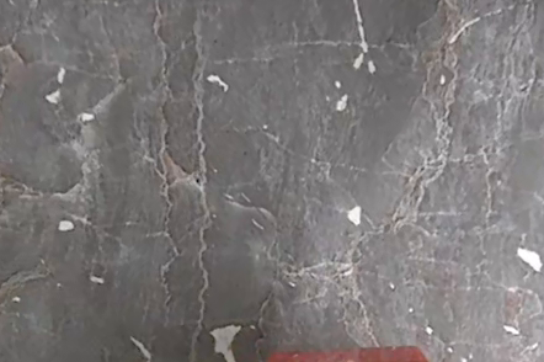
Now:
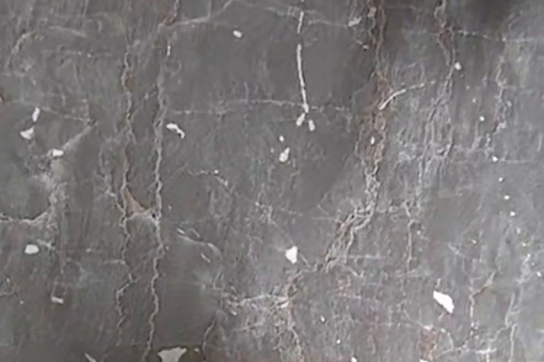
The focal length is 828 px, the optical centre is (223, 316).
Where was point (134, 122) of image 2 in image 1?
[171, 76]
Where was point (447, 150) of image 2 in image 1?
[529, 86]
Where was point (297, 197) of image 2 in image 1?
[358, 150]
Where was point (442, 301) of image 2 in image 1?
[528, 258]
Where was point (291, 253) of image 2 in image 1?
[353, 213]
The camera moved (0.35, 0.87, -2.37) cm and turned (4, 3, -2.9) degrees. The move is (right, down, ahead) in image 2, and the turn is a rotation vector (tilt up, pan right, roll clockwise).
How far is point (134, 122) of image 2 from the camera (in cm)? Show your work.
In image 1: (171, 76)
Lens distortion: small, but non-square pixels can throw off triangulation
Depth ≈ 24.1 cm
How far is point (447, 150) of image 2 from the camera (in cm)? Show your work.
In image 1: (529, 86)
Lens distortion: small, but non-square pixels can throw off triangulation
Depth ≈ 23.6 cm
